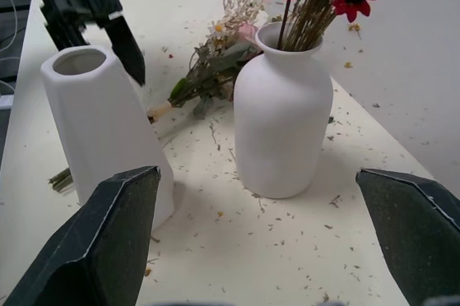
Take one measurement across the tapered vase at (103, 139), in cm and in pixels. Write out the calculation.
Physical size ~ 5.8 cm
Opposite edges: (64, 152), (151, 125)
Apparent size = sqrt((151 - 64)**2 + (152 - 125)**2) = 91 px
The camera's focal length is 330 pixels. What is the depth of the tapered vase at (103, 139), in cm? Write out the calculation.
Depth = focal length * physical size / apparent size = 330 * 5.8 / 91 = 21.0 cm
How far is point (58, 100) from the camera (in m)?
0.183
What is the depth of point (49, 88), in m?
0.182
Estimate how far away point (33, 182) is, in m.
0.305
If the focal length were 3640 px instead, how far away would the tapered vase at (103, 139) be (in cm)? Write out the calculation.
Depth = focal length * physical size / apparent size = 3640 * 5.8 / 91 = 232.0 cm
